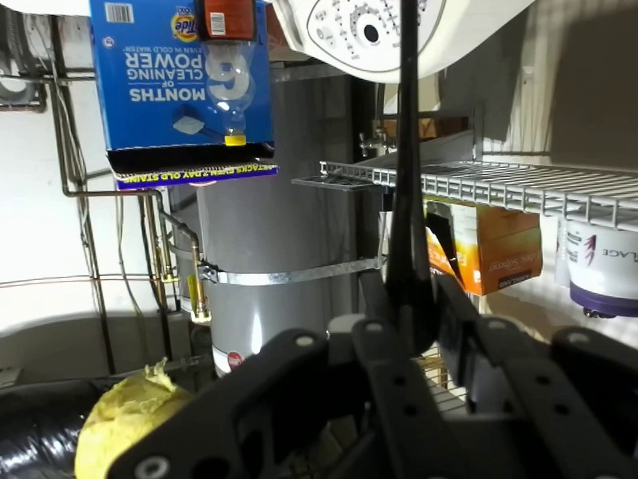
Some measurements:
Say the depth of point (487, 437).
0.09 meters
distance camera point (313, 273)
1.40 meters
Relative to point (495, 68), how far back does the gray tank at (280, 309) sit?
0.45 meters
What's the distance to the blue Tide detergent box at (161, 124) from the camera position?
0.86 meters
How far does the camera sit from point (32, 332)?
2.29 meters
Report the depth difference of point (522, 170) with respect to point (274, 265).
-0.54 meters
